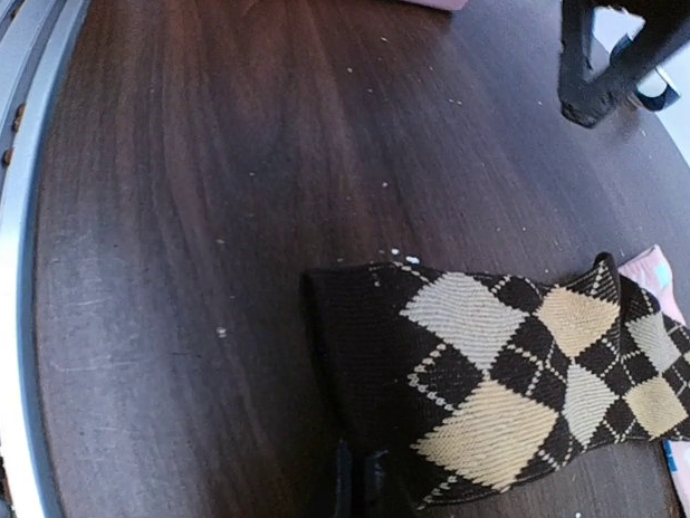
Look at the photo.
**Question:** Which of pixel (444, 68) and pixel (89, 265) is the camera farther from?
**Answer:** pixel (444, 68)

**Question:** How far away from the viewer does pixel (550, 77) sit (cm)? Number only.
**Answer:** 27.4

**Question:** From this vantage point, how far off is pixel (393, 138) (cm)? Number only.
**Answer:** 15.8

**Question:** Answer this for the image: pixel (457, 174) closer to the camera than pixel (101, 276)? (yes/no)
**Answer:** no

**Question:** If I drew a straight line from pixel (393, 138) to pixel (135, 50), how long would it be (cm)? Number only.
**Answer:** 12.4

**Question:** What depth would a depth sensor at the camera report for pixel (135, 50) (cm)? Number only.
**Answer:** 13.3

